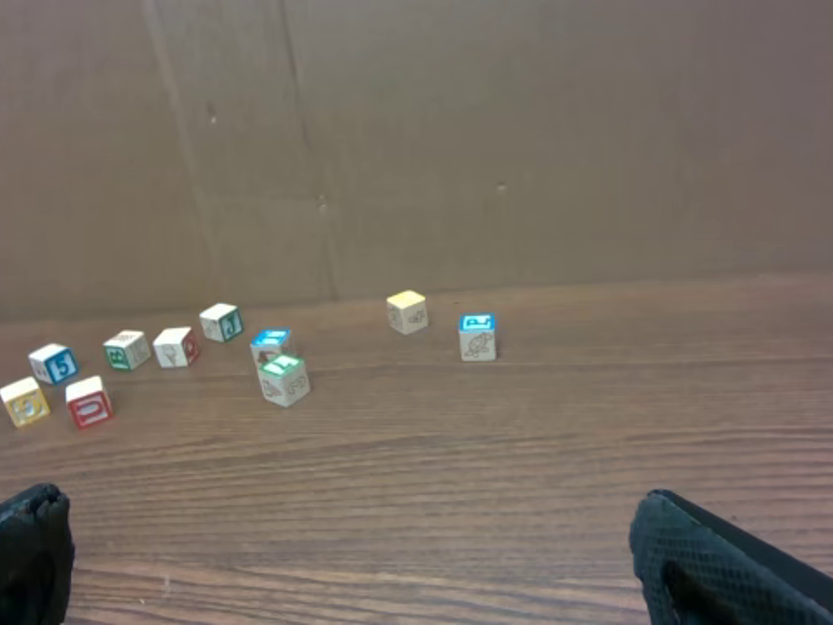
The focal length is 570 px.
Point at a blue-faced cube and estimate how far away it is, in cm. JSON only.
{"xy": [476, 323], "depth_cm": 49.1}
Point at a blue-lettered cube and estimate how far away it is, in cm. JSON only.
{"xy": [271, 344], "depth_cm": 51.4}
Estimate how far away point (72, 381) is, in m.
0.576
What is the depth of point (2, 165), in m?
0.686
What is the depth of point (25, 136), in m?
0.659
